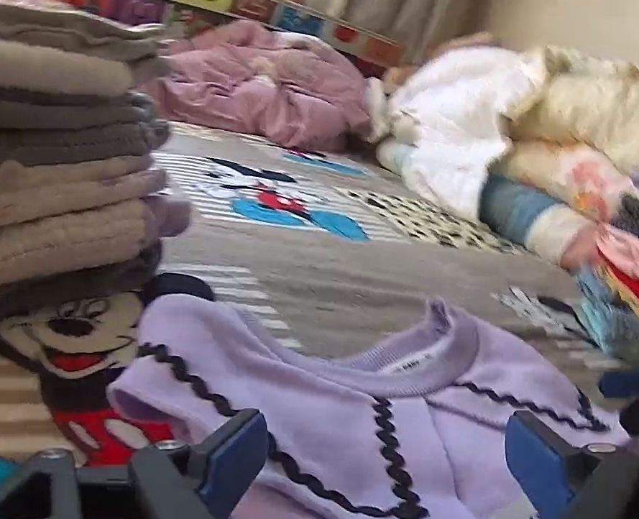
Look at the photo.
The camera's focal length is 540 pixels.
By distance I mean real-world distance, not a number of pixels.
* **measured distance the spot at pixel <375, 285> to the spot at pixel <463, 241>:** 376 mm
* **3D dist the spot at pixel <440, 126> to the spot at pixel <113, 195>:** 997 mm
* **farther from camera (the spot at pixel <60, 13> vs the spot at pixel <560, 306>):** the spot at pixel <560, 306>
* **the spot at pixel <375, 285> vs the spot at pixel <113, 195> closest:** the spot at pixel <113, 195>
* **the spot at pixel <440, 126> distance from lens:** 1196 mm
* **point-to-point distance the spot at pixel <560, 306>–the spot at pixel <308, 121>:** 869 mm
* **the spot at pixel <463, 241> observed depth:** 845 mm
